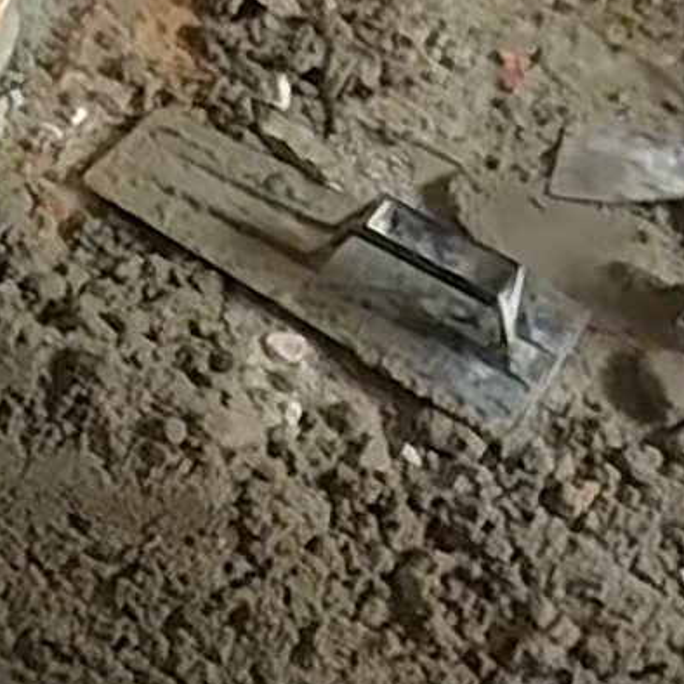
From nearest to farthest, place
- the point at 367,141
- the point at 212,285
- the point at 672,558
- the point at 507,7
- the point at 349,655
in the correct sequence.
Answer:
1. the point at 349,655
2. the point at 672,558
3. the point at 212,285
4. the point at 367,141
5. the point at 507,7

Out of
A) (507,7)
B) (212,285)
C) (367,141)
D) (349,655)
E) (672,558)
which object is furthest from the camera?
(507,7)

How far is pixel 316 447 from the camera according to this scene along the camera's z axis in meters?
0.628

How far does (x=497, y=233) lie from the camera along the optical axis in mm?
725

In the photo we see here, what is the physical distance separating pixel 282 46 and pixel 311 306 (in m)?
0.222

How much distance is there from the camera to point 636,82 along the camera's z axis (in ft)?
2.651

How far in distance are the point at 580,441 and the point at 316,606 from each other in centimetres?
18.9

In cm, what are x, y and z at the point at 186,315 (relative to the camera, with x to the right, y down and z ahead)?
(-8.8, -1.5, 65.7)

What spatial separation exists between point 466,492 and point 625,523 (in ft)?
0.283

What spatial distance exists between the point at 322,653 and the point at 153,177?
0.322m

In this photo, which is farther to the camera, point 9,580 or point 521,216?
point 521,216

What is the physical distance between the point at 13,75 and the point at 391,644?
46.9cm

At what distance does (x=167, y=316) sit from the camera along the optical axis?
648 millimetres

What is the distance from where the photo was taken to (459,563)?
0.578 metres

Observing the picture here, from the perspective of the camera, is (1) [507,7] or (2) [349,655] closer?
(2) [349,655]

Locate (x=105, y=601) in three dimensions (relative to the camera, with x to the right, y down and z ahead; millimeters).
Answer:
(-115, 125, 555)

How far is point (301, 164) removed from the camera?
73.4 cm

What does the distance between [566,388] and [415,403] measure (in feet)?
0.305

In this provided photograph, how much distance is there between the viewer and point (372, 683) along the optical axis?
538mm

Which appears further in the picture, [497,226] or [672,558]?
[497,226]

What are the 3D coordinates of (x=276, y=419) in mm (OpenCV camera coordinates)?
(-36, 42, 634)

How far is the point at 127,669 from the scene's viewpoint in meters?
0.538

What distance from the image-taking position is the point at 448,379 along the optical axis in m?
0.647
